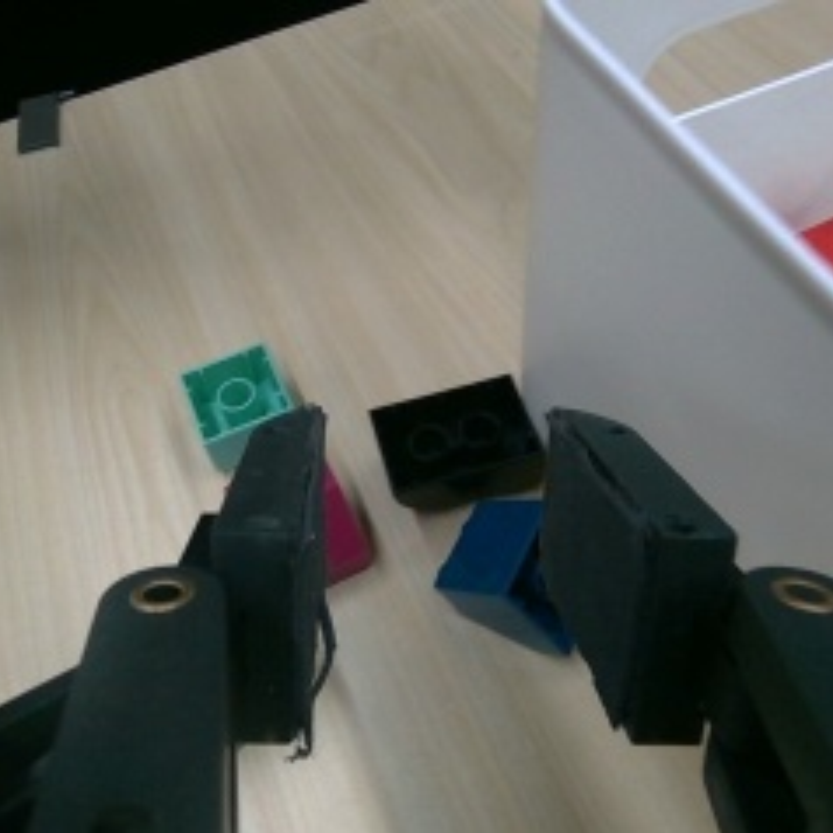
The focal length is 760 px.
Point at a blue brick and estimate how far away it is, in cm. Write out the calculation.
Location: (495, 565)
Endpoints: (480, 506), (509, 640)
Apparent size = sqrt((509 - 480)**2 + (640 - 506)**2) = 137 px
True size ~ 3.9 cm
Depth = focal length * true size / apparent size = 760 * 3.9 / 137 = 21.6 cm
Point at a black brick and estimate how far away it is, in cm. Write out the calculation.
Location: (456, 435)
Endpoints: (445, 390), (473, 501)
Apparent size = sqrt((473 - 445)**2 + (501 - 390)**2) = 114 px
True size ~ 3.6 cm
Depth = focal length * true size / apparent size = 760 * 3.6 / 114 = 24.0 cm
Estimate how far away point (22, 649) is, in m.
0.23
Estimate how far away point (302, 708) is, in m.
0.08
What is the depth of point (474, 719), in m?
0.21
